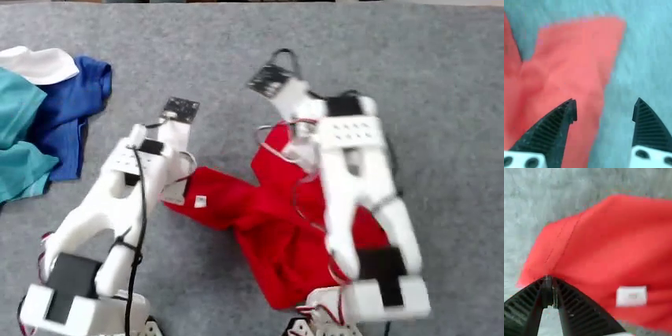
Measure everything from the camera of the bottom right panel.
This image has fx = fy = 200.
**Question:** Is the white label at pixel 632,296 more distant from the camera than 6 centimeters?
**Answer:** Yes

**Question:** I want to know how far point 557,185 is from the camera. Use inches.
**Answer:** Depth: 4.6 inches.

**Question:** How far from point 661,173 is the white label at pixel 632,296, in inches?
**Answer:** Approximately 3.0 inches.

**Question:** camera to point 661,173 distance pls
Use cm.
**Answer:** 12.3 centimeters from the camera.

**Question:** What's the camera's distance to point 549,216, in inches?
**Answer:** 4.8 inches, roughly.

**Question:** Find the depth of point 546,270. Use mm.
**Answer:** About 130 millimeters.

